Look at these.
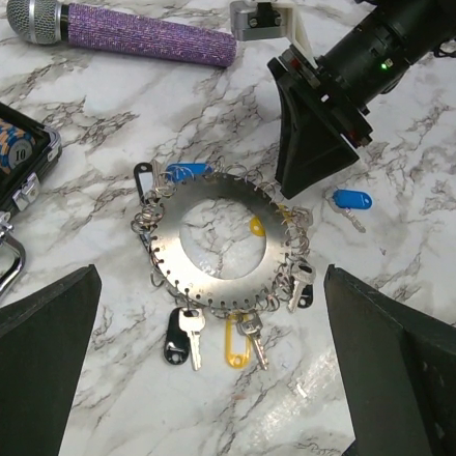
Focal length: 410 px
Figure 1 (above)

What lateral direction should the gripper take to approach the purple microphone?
left
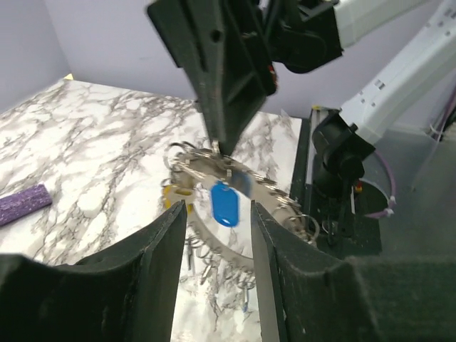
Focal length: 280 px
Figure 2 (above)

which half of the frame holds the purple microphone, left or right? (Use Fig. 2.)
left
